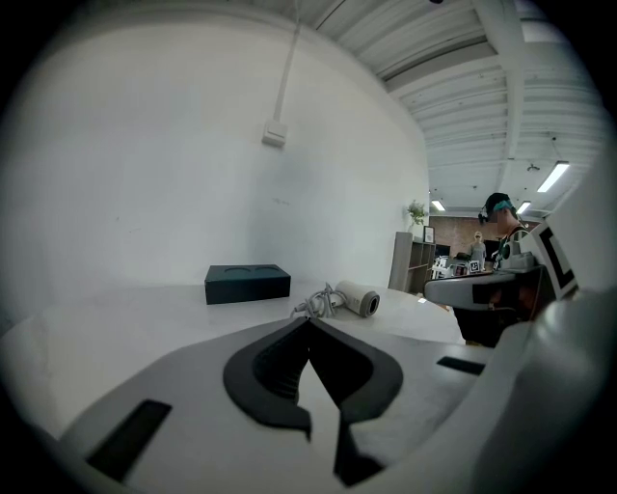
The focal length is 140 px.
So how far away from us is the dryer at (360,298) in this picture? Answer: 344mm.
Tell me how far into the scene pixel (304,150) sits, measured from the camera. Answer: 558mm.
I want the one farther from the camera, pixel (327,132) or pixel (214,206). Answer: Pixel (327,132).
Quick one: depth of pixel (318,218)? Answer: 641mm.
Which is farther out, pixel (265,204) or pixel (353,175)? Answer: Pixel (353,175).
What's the as-the-crow-flies distance from pixel (327,132) to the dryer at (360,298)? Answer: 743mm.
What is the true 3D distance from pixel (346,215) to pixel (265,204)? Answer: 416mm.
Need depth of pixel (346,215) from the camera. Answer: 729mm.
